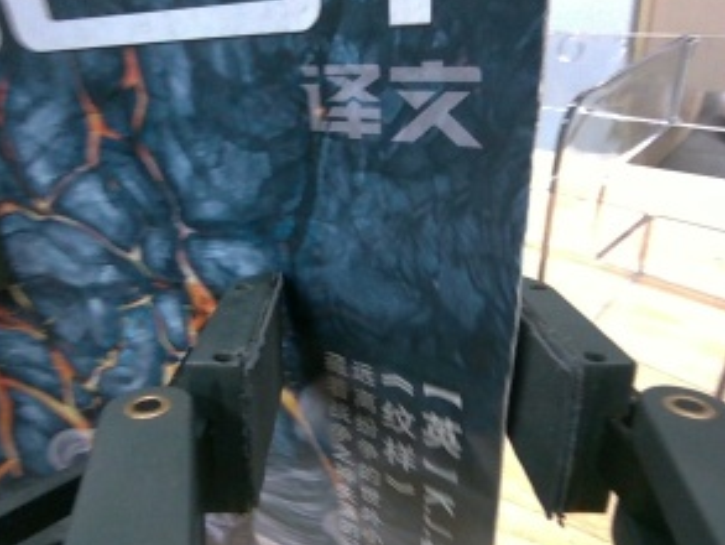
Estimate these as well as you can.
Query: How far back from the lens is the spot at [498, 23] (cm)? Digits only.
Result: 8.3
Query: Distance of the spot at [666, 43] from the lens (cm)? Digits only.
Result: 27.6
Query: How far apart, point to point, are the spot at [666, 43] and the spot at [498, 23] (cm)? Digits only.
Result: 24.7
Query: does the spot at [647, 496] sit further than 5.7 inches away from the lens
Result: no
